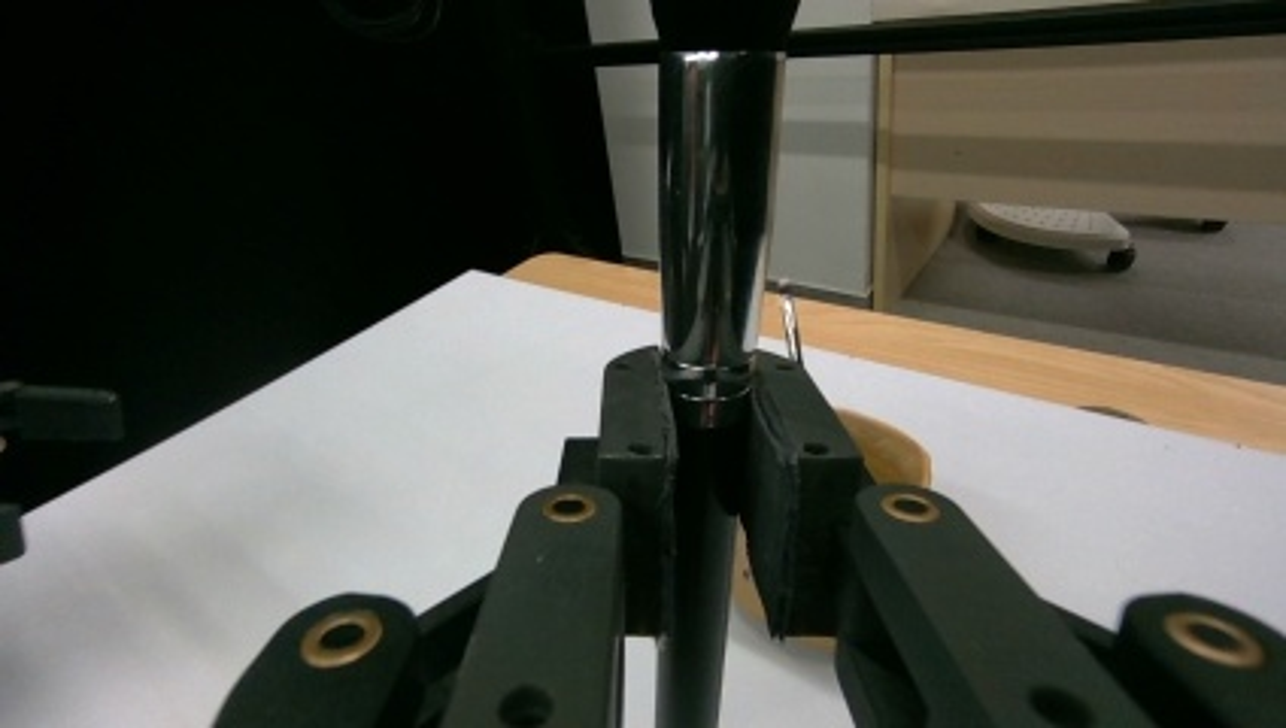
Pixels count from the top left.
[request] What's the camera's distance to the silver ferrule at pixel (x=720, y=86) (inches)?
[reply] Roughly 2.8in.
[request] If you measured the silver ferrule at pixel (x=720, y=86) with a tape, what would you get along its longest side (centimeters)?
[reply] 4.4cm.
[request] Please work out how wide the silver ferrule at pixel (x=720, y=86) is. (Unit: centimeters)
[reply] Best guess: 1.3cm.
